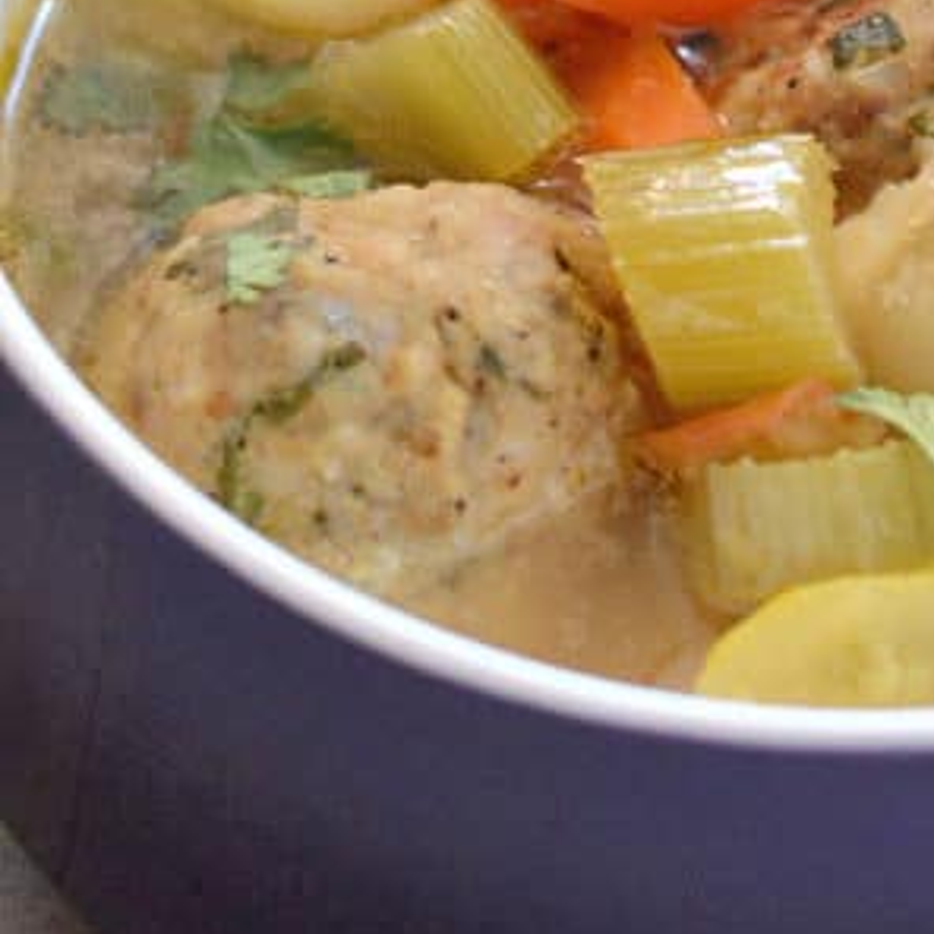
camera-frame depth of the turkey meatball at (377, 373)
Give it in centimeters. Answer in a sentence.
Relative to the camera, the turkey meatball at (377, 373) sits at a depth of 37.2 cm.

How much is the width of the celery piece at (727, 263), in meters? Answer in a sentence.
A gripper closing on the celery piece at (727, 263) needs an opening of about 0.016 m.

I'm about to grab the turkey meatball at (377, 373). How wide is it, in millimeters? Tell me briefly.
The turkey meatball at (377, 373) measures 37 mm across.

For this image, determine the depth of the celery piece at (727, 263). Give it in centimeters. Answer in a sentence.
Along the camera's viewing axis, the celery piece at (727, 263) is 38.5 cm out.

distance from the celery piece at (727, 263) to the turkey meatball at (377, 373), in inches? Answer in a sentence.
The vector from the celery piece at (727, 263) to the turkey meatball at (377, 373) has a length of 1.1 in.

